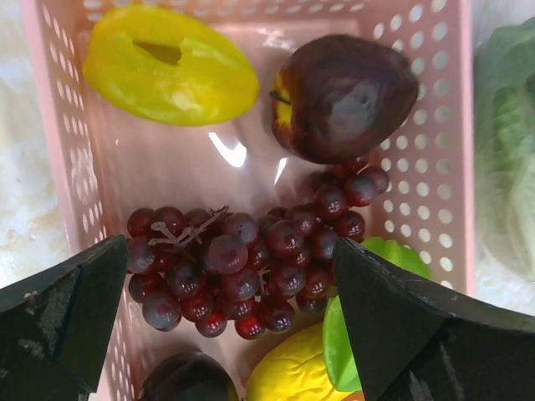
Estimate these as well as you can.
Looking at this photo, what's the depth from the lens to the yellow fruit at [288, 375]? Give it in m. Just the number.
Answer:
0.233
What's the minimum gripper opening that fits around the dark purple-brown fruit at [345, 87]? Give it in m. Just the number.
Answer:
0.075
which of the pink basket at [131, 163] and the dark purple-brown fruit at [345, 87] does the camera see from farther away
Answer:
pink basket
